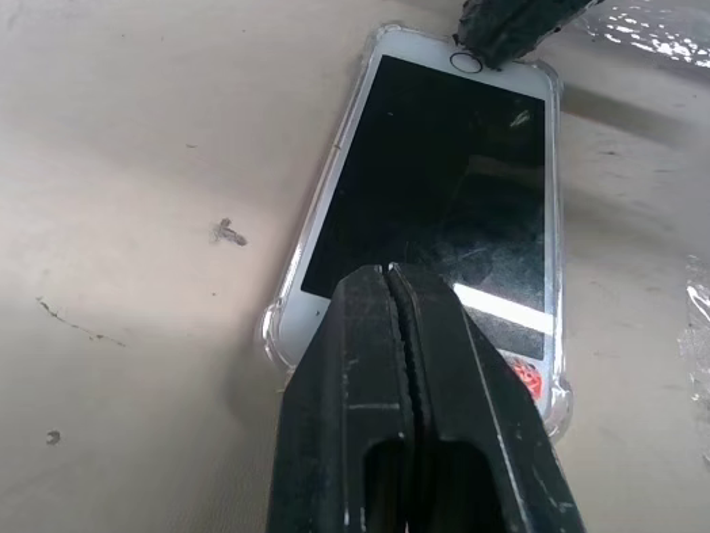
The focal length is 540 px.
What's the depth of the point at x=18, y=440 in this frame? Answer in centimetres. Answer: 9 centimetres
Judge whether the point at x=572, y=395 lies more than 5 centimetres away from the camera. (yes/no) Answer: yes
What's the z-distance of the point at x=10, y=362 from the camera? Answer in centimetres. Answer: 9 centimetres
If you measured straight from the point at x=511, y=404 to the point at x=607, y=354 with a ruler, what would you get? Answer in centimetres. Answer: 7 centimetres
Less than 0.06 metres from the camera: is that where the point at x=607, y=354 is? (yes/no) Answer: no
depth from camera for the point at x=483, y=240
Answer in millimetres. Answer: 122 millimetres
